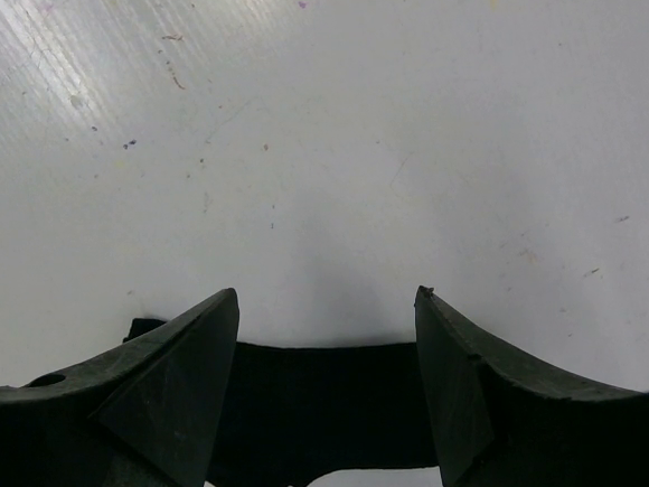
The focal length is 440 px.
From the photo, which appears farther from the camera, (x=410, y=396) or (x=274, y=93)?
(x=410, y=396)

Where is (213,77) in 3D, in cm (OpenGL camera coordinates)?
(-5.2, 7.7, -20.7)

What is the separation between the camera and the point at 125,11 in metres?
0.195

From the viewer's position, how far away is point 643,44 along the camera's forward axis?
230 mm

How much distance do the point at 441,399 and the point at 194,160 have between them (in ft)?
0.531

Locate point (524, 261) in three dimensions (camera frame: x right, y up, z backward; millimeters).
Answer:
(119, -11, -257)

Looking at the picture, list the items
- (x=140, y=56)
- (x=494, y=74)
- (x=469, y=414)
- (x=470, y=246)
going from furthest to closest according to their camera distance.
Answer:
(x=470, y=246)
(x=494, y=74)
(x=140, y=56)
(x=469, y=414)

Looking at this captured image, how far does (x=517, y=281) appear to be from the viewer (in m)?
0.260

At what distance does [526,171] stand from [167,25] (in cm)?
19.7

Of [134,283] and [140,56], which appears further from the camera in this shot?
[134,283]

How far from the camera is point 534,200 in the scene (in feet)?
0.809

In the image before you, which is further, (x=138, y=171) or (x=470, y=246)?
(x=470, y=246)

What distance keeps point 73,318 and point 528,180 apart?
0.834 feet

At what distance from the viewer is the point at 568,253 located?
25.9 centimetres

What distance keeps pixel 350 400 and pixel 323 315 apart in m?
0.054

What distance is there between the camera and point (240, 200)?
0.224 meters

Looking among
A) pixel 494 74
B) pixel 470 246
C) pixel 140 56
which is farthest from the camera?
pixel 470 246

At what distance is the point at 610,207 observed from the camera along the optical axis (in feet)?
0.836

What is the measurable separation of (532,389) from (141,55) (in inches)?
8.12

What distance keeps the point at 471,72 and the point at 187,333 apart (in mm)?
193

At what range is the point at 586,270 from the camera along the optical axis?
26.5cm

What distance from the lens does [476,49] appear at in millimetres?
220

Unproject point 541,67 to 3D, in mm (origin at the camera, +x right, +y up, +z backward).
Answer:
(114, 93, -227)
